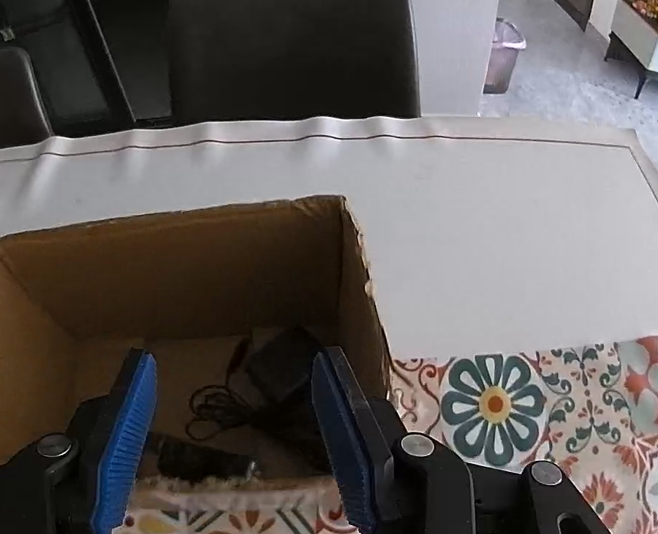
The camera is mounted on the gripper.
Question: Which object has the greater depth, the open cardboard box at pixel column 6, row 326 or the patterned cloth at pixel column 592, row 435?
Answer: patterned cloth

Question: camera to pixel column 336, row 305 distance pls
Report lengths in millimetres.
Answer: 316

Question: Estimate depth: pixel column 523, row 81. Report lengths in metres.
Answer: 1.822

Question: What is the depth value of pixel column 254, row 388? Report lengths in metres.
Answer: 0.313

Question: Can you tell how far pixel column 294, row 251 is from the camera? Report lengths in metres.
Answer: 0.263

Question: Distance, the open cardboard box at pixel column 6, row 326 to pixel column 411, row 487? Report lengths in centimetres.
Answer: 28.4

